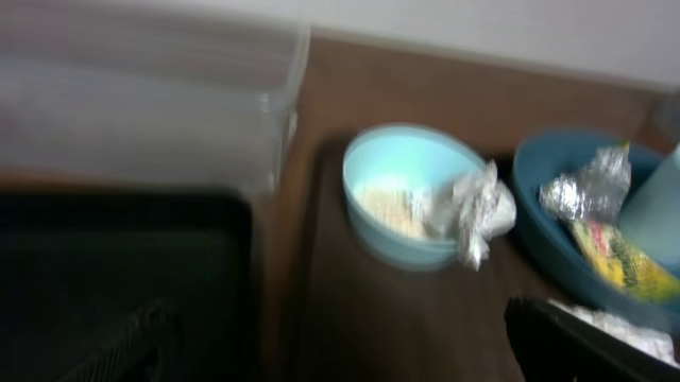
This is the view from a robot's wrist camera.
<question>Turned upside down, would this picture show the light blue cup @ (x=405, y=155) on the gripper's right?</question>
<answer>no</answer>
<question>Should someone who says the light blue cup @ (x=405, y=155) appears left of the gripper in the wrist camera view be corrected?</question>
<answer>yes</answer>
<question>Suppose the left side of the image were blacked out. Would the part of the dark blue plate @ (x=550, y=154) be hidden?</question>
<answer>no</answer>
